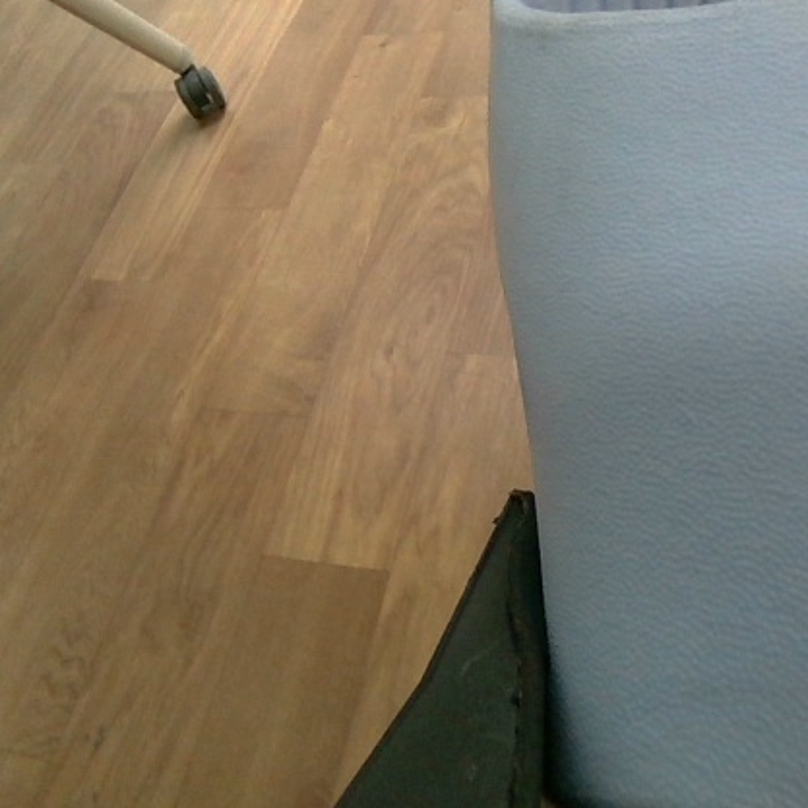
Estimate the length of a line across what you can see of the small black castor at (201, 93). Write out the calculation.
True size ≈ 6.4 cm
Edges: (186, 71), (215, 114)
Size in pixels = √((215 − 186)² + (114 − 71)²) = 52 px
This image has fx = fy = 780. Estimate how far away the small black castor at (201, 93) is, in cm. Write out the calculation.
Distance = focal length × true size / size in pixels = 780 × 6.4 / 52 = 96.0 cm
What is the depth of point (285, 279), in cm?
74.6
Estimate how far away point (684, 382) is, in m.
0.065
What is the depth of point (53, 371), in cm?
74.3
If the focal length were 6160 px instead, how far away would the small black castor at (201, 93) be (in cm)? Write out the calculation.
Distance = focal length × true size / size in pixels = 6160 × 6.4 / 52 = 758.2 cm
